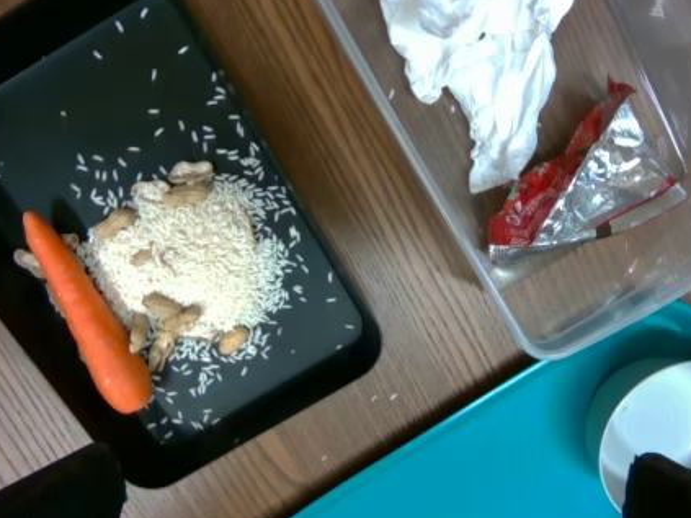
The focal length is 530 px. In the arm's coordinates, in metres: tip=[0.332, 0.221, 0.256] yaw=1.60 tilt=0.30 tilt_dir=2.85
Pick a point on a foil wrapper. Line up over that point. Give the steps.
Foil wrapper: pixel (590, 195)
Where the gripper would land: (336, 268)
Error right in the image ≈ 0.148 m
Error up in the image ≈ 0.050 m
Image right, in the arm's axes = (cos(yaw), sin(yaw)) = (cos(1.60), sin(1.60)) = (-0.029, 1.000)
Image up, in the arm's axes = (-sin(yaw), cos(yaw)) = (-1.000, -0.029)
Move = error right × image right + error up × image up = 0.148 × (-0.029, 1.000) + 0.050 × (-1.000, -0.029) = (-0.054, 0.147) m
New position = tip + move = (0.332, 0.221) + (-0.054, 0.147) = (0.278, 0.368) m
Length of the move = √((-0.054)² + 0.147²) = 0.157 m
Lined up before the move (within 0.02 m)? 0.157 ≥ 0.02, so no
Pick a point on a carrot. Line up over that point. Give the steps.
Carrot: pixel (118, 368)
Where the gripper would land: (336, 268)
Error right in the image ≈ -0.135 m
Error up in the image ≈ -0.058 m
Image right, in the arm's axes = (cos(yaw), sin(yaw)) = (cos(1.60), sin(1.60)) = (-0.029, 1.000)
Image up, in the arm's axes = (-sin(yaw), cos(yaw)) = (-1.000, -0.029)
Move = error right × image right + error up × image up = -0.135 × (-0.029, 1.000) + (-0.058) × (-1.000, -0.029) = (0.062, -0.133) m
New position = tip + move = (0.332, 0.221) + (0.062, -0.133) = (0.394, 0.088) m
Length of the move = √(0.062² + (-0.133)²) = 0.147 m
Lined up before the move (within 0.02 m)? 0.147 ≥ 0.02, so no
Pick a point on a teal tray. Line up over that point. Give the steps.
Teal tray: pixel (481, 504)
Where the gripper would land: (336, 268)
Error right in the image ≈ 0.105 m
Error up in the image ≈ -0.175 m
Image right, in the arm's axes = (cos(yaw), sin(yaw)) = (cos(1.60), sin(1.60)) = (-0.029, 1.000)
Image up, in the arm's axes = (-sin(yaw), cos(yaw)) = (-1.000, -0.029)
Move = error right × image right + error up × image up = 0.105 × (-0.029, 1.000) + (-0.175) × (-1.000, -0.029) = (0.172, 0.110) m
New position = tip + move = (0.332, 0.221) + (0.172, 0.110) = (0.504, 0.331) m
Length of the move = √(0.172² + 0.110²) = 0.204 m
Lined up before the move (within 0.02 m)? 0.204 ≥ 0.02, so no
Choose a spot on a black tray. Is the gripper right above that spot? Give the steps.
Black tray: pixel (38, 95)
Where the gripper would land: (336, 268)
Error right in the image ≈ -0.179 m
Error up in the image ≈ 0.105 m
Image right, in the arm's axes = (cos(yaw), sin(yaw)) = (cos(1.60), sin(1.60)) = (-0.029, 1.000)
Image up, in the arm's axes = (-sin(yaw), cos(yaw)) = (-1.000, -0.029)
Move = error right × image right + error up × image up = -0.179 × (-0.029, 1.000) + 0.105 × (-1.000, -0.029) = (-0.100, -0.182) m
New position = tip + move = (0.332, 0.221) + (-0.100, -0.182) = (0.232, 0.039) m
Length of the move = √((-0.100)² + (-0.182)²) = 0.208 m
Lined up (within 0.02 m)? 0.208 ≥ 0.02, so no
